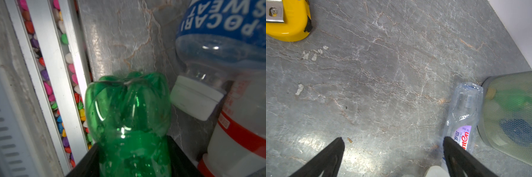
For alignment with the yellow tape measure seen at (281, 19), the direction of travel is left.
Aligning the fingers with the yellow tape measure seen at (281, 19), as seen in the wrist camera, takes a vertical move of 101 mm up.
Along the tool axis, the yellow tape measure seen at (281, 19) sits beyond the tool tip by 78 mm.
